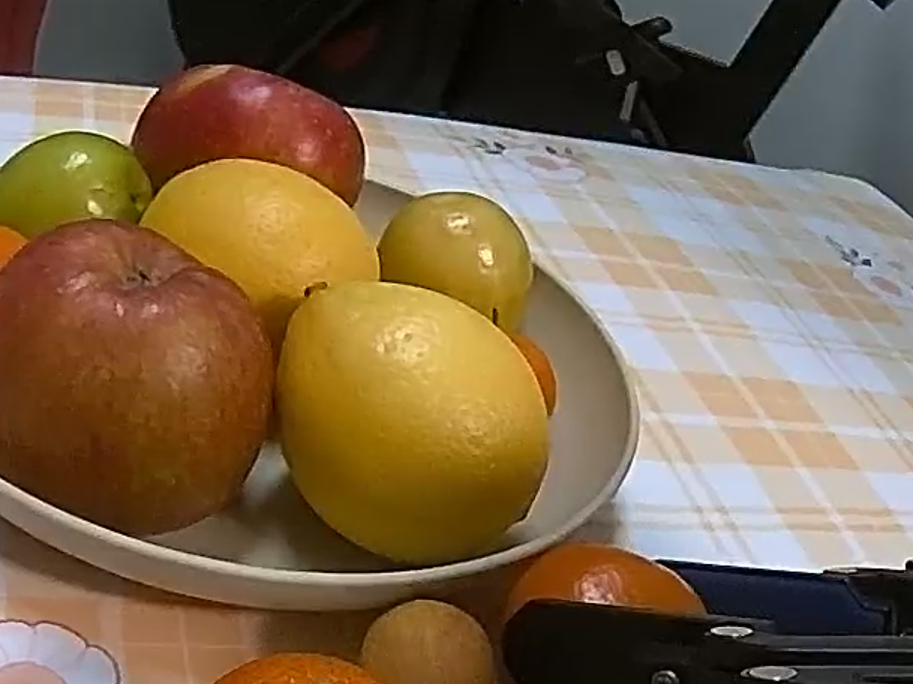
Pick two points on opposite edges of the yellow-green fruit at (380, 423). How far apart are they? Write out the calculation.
True size ≈ 5.8 cm
Opposite edges: (278, 423), (547, 423)
Size in pixels = 547 − 278 = 269 px
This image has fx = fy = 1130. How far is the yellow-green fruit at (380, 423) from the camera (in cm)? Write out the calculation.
Depth = focal length × true size ÷ size in pixels = 1130 × 5.8 ÷ 269 = 24.4 cm
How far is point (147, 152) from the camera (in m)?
0.310
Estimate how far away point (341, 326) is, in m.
0.227
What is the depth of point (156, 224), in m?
0.265
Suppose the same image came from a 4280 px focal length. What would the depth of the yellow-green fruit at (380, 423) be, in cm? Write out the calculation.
Depth = focal length × true size ÷ size in pixels = 4280 × 5.8 ÷ 269 = 92.3 cm
